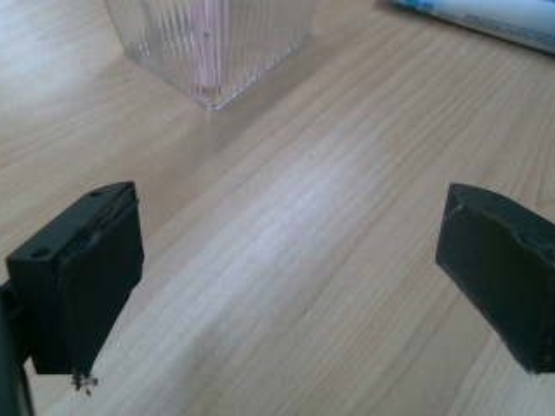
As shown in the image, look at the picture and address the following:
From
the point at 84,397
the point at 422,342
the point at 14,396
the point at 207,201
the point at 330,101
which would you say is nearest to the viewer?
the point at 14,396

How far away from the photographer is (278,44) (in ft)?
0.74

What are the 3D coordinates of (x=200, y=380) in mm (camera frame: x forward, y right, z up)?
(147, -30, -68)

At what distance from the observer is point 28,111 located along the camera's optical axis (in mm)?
205

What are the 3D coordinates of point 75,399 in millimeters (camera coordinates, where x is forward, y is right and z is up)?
(140, -77, -73)

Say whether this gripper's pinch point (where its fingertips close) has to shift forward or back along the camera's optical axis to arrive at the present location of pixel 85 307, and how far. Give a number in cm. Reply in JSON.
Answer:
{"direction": "back", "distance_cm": 3.9}

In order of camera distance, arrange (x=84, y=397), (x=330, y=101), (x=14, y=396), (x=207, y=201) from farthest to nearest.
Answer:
1. (x=330, y=101)
2. (x=207, y=201)
3. (x=84, y=397)
4. (x=14, y=396)

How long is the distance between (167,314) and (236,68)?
13.2 centimetres

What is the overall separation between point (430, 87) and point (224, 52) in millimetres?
133

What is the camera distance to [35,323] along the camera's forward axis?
2.64 inches

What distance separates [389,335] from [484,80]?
18.3cm

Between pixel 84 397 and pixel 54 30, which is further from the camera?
pixel 54 30

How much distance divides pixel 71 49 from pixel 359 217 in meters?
0.20

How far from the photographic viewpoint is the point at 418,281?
17.4cm

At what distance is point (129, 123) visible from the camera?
207mm

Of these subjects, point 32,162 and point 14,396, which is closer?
point 14,396

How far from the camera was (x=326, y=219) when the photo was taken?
0.19 metres

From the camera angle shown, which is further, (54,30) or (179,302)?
(54,30)

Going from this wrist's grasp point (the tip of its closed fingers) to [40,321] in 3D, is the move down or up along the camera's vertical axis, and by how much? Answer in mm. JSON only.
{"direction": "down", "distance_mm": 19}

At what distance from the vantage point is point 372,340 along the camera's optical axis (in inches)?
6.29

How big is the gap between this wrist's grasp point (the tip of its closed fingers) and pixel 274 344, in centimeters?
7.0

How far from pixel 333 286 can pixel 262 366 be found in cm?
4.6

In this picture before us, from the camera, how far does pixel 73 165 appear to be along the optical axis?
0.625ft

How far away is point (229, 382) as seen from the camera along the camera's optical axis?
14.7 cm

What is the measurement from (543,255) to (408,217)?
123mm

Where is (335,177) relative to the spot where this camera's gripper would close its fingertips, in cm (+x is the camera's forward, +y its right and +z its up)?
(8.8, 2.4, 1.8)

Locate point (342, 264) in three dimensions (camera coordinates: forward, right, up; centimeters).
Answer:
(17.6, 3.0, -2.6)
